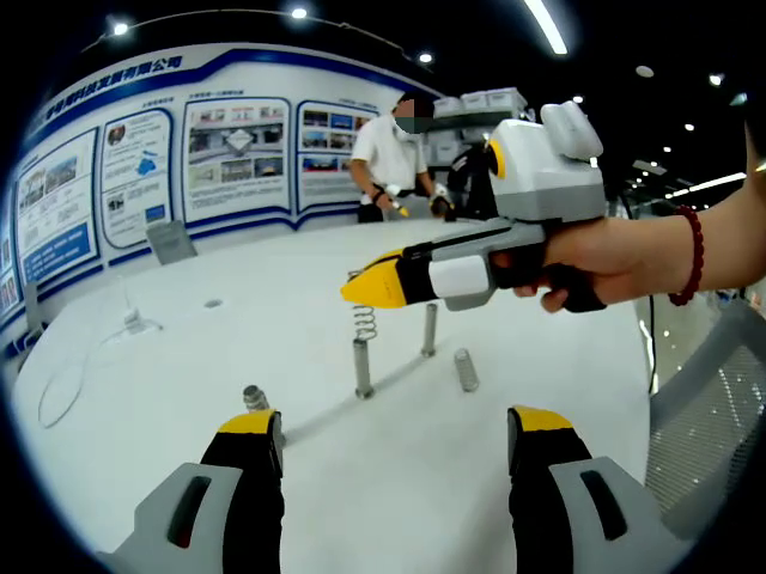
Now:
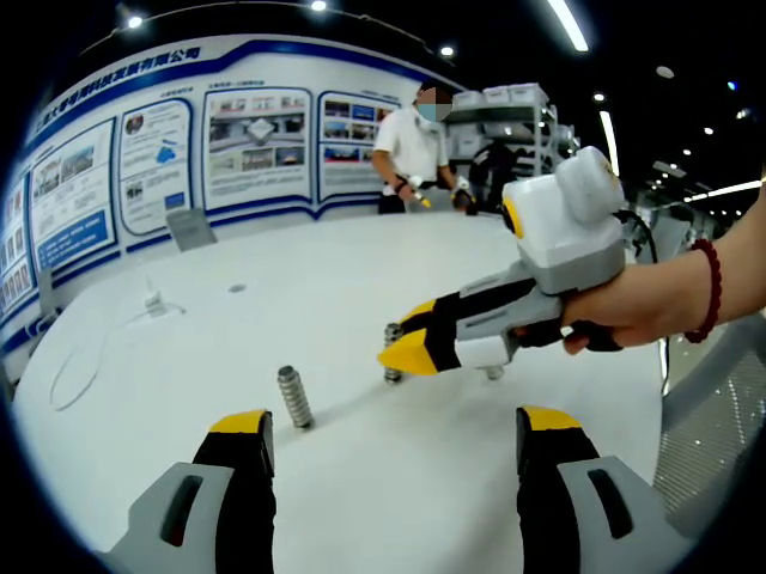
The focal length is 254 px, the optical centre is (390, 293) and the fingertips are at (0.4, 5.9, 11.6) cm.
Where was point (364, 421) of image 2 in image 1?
[342, 436]
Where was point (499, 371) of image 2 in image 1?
[474, 383]
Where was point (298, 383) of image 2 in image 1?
[264, 402]
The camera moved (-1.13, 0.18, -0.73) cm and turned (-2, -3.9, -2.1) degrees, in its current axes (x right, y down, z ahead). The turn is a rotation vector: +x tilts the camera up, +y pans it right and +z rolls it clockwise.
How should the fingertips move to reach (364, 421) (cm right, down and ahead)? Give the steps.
In image 1: (342, 436)
Lens distortion: too large to triangulate
Estimated depth ≈ 17.9 cm
Right of the camera ≈ -2.0 cm
Down from the camera ≈ 10.0 cm
From the fingertips = (right, down, depth) - fingertips = (-2.0, 10.0, 17.9) - (0.4, 5.9, 11.6) = (-2.4, 4.1, 6.3) cm
Between the fingers? no
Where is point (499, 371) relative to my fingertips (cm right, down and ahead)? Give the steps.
In image 1: (474, 383)
Lens distortion: small
Corrected for the turn = (474, 383) rotated by (2, 3.9, 2.1) degrees = (489, 379)
Shift in x = 489 - 499 = -10 px
Pixels from centre = 489 - 390 = 99 px
Depth = (focal length × move right - pixels from centre × move ahead) / shift = (254 × (-1.13) - 99 × (-0.73)) / (-10) = (-287.02 - (-72.27)) / (-10) = -214.75 / (-10) = 21.5 cm
Right of the camera ≈ 10.3 cm
Down from the camera ≈ 7.3 cm
From the fingertips = (right, down, depth) - fingertips = (10.3, 7.3, 21.5) - (0.4, 5.9, 11.6) = (9.9, 1.4, 9.9) cm
Between the fingers? no
